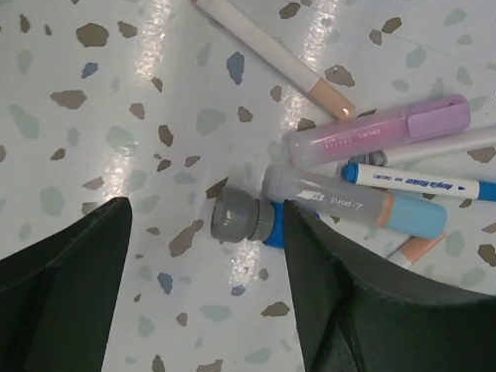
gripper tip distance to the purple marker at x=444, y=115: 7 inches.
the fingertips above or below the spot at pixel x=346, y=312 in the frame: Above.
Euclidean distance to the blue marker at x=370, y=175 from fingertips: 5 inches.
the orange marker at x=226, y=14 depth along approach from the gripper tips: 5 inches.
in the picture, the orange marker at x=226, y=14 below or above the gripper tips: Above.
